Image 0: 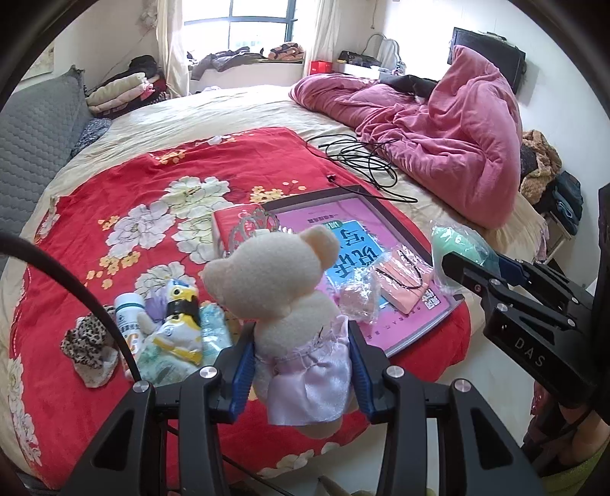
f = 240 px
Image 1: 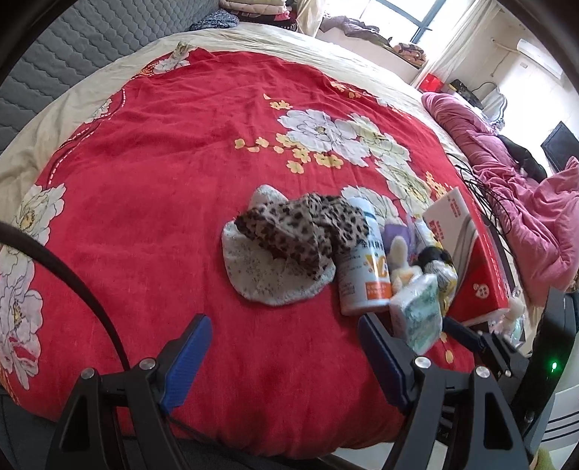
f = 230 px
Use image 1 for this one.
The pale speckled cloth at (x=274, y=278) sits 17.2 cm from the camera.
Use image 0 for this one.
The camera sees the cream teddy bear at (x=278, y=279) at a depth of 9.2 cm.
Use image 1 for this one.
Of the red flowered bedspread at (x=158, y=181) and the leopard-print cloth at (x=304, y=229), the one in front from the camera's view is the leopard-print cloth.
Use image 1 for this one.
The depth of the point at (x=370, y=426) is 14.5 cm.
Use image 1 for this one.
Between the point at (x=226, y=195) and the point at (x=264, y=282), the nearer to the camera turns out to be the point at (x=264, y=282).
